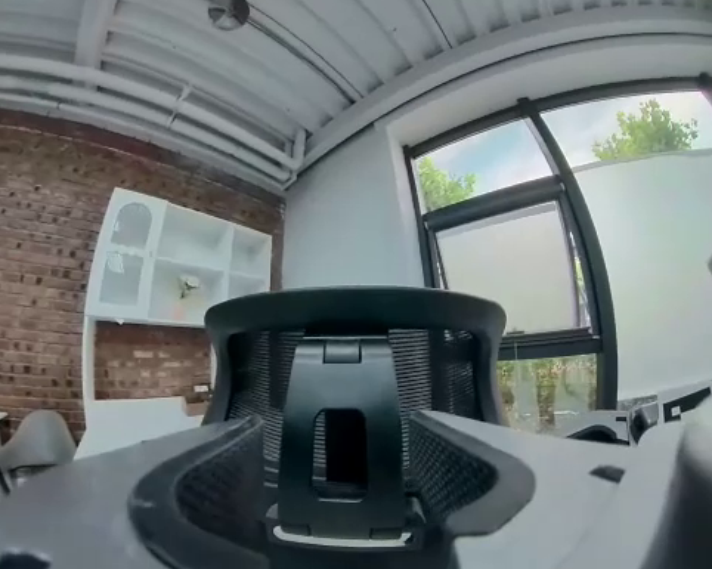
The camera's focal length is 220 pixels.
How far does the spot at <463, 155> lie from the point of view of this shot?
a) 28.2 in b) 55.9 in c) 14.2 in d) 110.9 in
b)
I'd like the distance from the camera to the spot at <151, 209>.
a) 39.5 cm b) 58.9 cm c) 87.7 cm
c)
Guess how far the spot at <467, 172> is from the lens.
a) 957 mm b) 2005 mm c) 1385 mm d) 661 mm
c)
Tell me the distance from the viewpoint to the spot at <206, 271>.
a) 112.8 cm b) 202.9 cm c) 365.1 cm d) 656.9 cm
a)
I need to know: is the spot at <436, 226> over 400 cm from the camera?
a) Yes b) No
b)
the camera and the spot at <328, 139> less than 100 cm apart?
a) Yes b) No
b)
